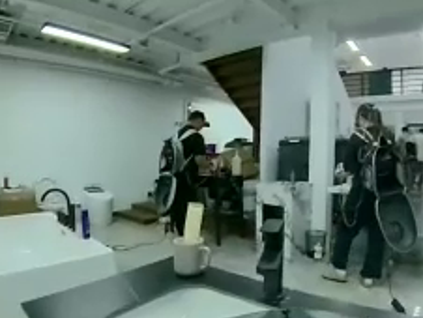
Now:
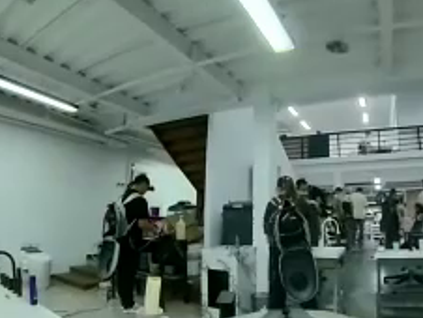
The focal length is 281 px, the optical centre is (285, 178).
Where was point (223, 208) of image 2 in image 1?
[279, 143]
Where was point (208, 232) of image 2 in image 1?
[264, 168]
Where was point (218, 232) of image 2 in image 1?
[273, 168]
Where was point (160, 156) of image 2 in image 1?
[216, 94]
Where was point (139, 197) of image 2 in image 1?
[195, 133]
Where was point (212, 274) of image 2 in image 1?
[267, 209]
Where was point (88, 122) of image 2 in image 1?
[142, 63]
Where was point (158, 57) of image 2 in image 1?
out of view
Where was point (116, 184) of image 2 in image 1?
[174, 122]
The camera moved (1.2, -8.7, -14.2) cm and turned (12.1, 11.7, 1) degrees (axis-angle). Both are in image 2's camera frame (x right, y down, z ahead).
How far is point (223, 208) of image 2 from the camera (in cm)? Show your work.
In image 1: (279, 143)
Lens distortion: small
Corrected for the turn = (279, 143) rotated by (-12.1, -11.7, -1) degrees = (220, 203)
Disparity in y = 203 - 208 = -5 px, too small to triangulate
Depth by eye ~ 376.7 cm
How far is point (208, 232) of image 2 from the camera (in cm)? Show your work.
In image 1: (264, 168)
Lens distortion: small
Corrected for the turn = (264, 168) rotated by (-12.1, -11.7, -1) degrees = (204, 230)
Disparity in x = 204 - 208 = -4 px, too small to triangulate
Depth by eye ~ 368.5 cm
